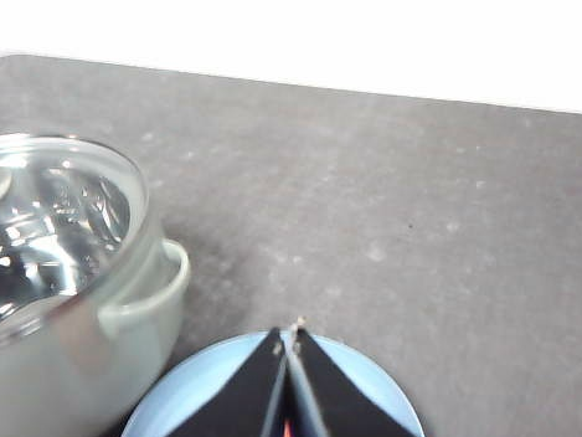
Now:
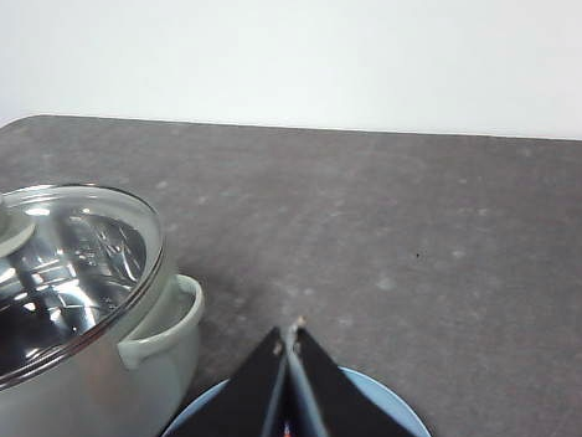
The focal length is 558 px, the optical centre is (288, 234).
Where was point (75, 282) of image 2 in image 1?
[53, 237]
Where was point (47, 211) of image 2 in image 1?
[25, 163]
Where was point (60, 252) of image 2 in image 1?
[36, 205]
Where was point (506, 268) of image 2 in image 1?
[500, 245]
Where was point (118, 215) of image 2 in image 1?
[100, 171]
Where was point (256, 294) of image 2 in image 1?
[242, 259]
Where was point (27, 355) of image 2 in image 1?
[1, 311]
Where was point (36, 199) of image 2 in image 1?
[13, 149]
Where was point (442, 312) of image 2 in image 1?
[433, 287]
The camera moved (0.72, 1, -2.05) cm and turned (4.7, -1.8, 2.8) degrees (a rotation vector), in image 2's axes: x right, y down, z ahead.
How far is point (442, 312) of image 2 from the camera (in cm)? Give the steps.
Same point in image 1: (433, 287)
Lens distortion: small
Corrected for the turn = (433, 287) rotated by (-4.7, 1.8, -2.8) degrees = (457, 327)
Disparity in x = 457 - 442 = 15 px
Pixels from centre = 457 - 288 = 169 px
Depth = (focal length * move right - pixels from centre * move ahead) / disparity = (558 * 0.72 - 169 * (-2.05)) / 15 = (401.76 - (-346.45)) / 15 = 748.21 / 15 = 49.9 cm
